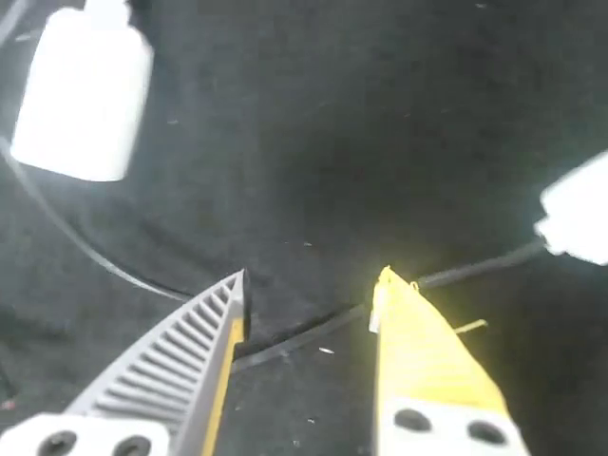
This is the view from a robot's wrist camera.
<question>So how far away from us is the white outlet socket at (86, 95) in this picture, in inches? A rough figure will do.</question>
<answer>5 in</answer>
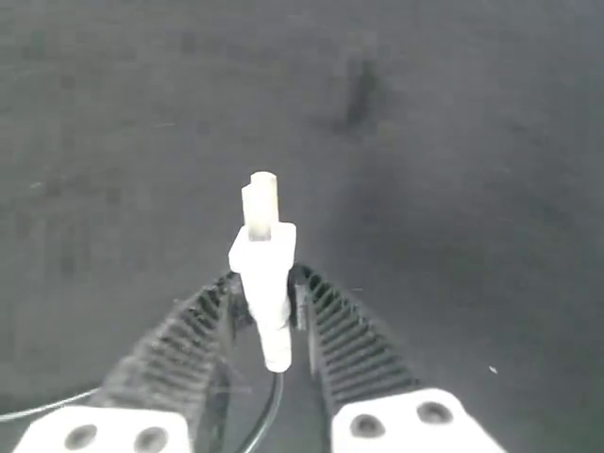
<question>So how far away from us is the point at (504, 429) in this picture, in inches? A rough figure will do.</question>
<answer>7 in</answer>
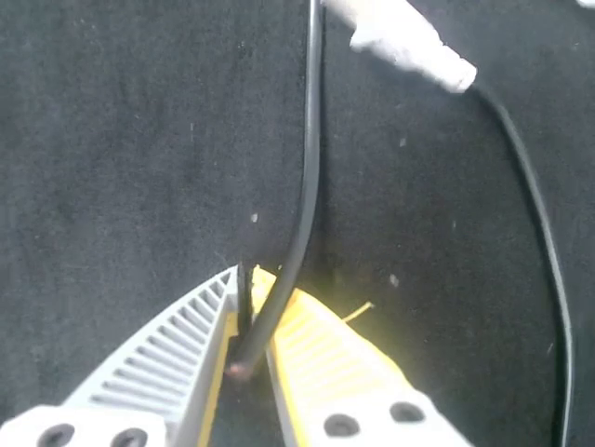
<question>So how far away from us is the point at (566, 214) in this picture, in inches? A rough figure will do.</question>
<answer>5 in</answer>
